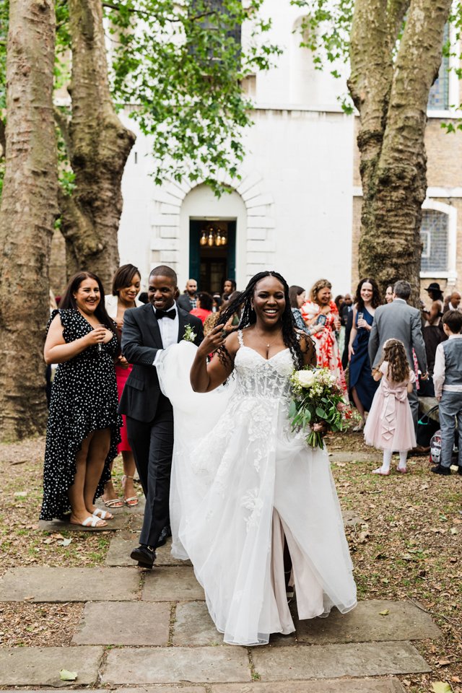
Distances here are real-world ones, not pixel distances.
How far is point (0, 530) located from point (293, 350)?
3393 millimetres

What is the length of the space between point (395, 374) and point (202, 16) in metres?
10.2

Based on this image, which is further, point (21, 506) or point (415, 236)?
point (415, 236)

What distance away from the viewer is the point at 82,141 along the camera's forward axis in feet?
39.1

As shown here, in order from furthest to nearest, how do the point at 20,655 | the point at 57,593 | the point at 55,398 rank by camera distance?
1. the point at 55,398
2. the point at 57,593
3. the point at 20,655

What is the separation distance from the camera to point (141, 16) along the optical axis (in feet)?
52.5

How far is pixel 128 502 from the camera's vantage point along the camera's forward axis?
24.2 feet

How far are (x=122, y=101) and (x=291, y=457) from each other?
1774cm

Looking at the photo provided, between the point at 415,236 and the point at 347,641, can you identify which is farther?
the point at 415,236

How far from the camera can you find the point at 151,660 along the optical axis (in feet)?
13.6

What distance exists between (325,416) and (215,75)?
13245 millimetres

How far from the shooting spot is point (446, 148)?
2306 cm

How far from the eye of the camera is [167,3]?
15539 mm

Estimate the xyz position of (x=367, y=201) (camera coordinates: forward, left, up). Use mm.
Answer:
(11109, -2016, 2133)

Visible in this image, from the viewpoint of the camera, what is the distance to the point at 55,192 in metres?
10.4

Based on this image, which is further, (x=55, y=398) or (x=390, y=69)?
(x=390, y=69)

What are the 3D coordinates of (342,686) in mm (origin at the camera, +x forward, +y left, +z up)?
(3875, -573, -1749)

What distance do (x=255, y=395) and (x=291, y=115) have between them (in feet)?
60.9

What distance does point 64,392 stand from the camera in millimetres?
6398

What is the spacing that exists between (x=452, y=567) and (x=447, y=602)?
2.26 feet

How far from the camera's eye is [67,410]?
638 cm

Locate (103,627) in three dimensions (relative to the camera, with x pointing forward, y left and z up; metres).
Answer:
(4.61, 0.78, -1.72)

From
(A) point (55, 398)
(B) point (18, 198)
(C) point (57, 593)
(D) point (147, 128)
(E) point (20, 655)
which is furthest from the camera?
(D) point (147, 128)
